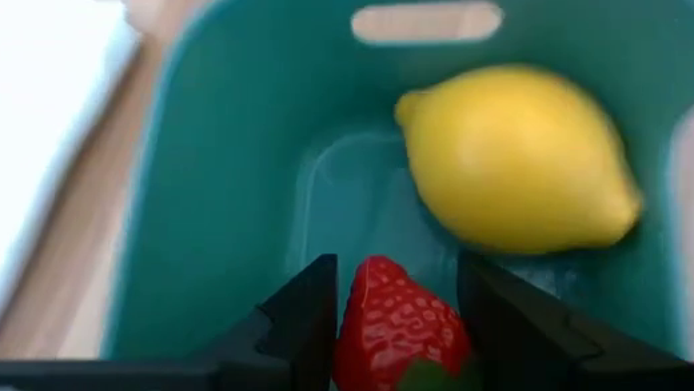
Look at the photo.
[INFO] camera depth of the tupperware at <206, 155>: 0.10 metres
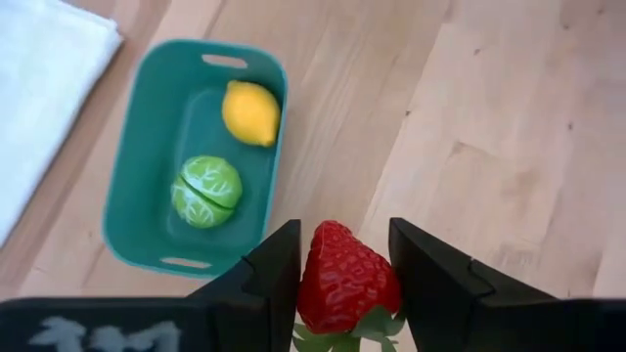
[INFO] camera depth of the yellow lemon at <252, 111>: 0.23 metres
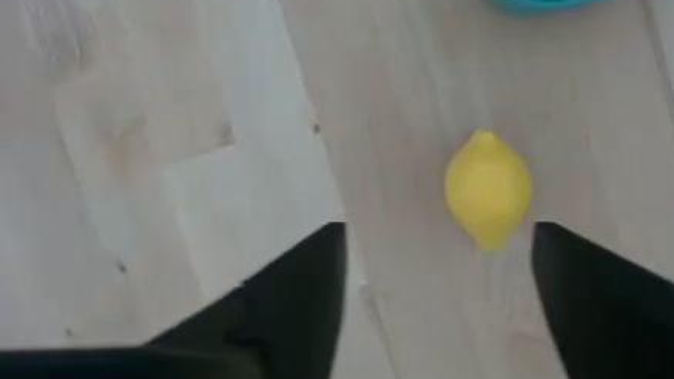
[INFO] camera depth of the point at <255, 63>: 0.28 metres
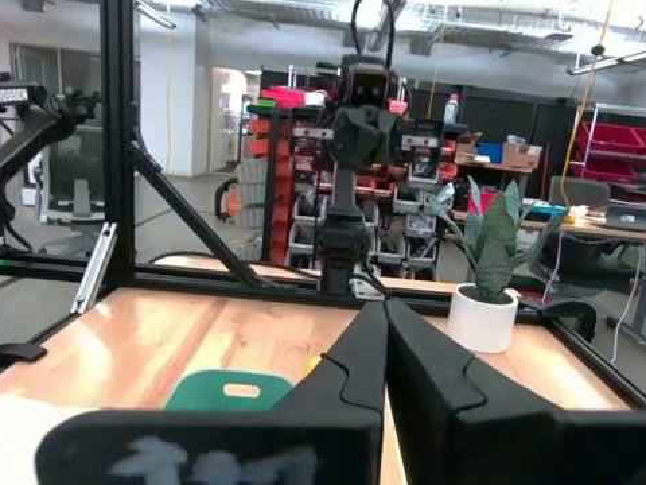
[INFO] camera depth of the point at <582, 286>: 2.68 metres
